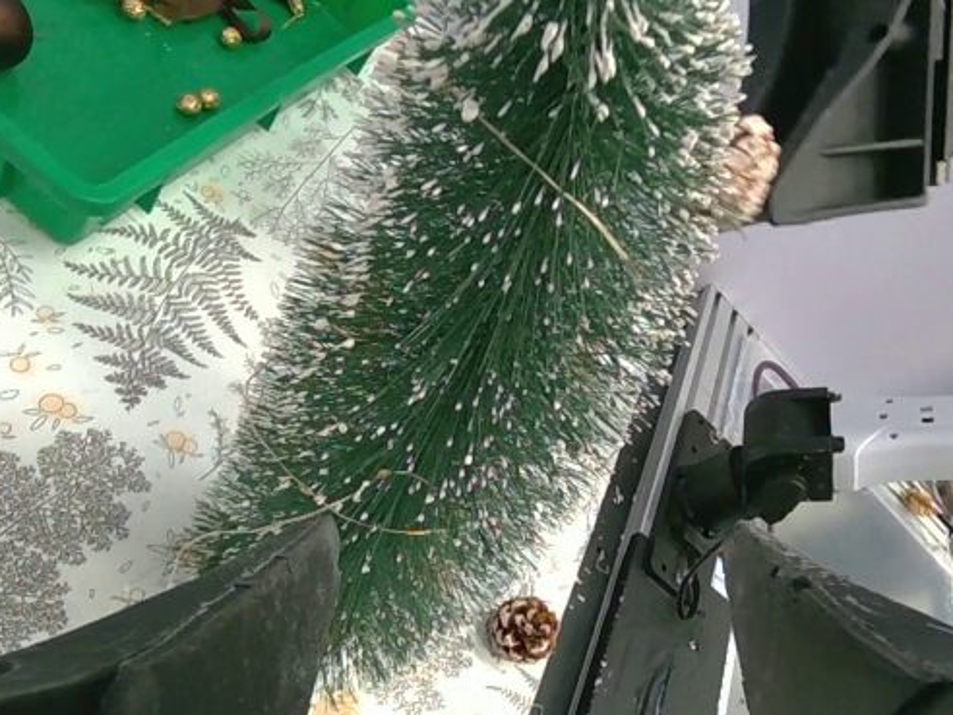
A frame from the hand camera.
which way from the green tray at x=78, y=134 are the jaws in the image, right or left?

right

vertically in the picture, does the green tray at x=78, y=134 go down or up to reach the brown pine cone at x=522, y=628?

down

Tell me whether the brown pine cone at x=522, y=628 is left or right of the green tray at x=78, y=134 in the image.

right

moving the gripper 20 centimetres forward: do the fingertips end up past the green tray at x=78, y=134? True or false?

false

